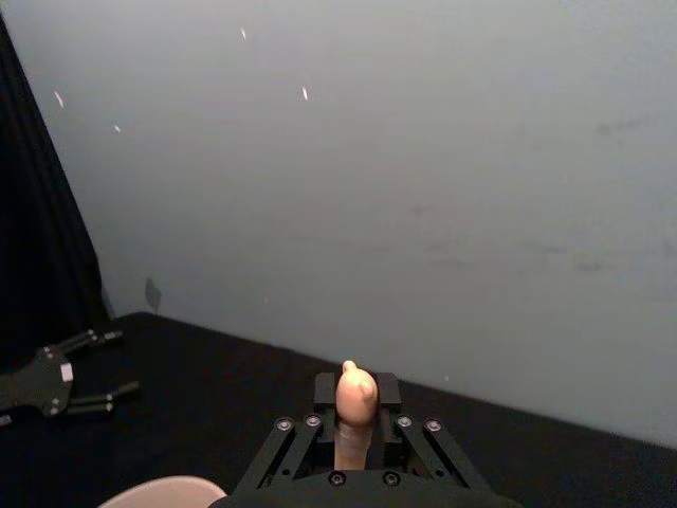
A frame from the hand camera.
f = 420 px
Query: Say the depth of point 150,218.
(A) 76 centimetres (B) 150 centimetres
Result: A
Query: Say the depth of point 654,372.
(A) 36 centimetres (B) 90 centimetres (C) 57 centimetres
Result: A
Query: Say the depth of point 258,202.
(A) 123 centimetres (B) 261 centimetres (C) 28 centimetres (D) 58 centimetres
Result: D
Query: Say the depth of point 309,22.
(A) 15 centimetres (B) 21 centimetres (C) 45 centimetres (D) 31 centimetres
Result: C
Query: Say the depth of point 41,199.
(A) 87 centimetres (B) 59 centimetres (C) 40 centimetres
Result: A
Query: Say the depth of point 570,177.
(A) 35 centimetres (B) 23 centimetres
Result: A
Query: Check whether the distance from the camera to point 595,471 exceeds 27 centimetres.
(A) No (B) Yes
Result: B
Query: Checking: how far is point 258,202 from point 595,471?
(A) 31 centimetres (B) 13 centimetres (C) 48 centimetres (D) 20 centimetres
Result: C
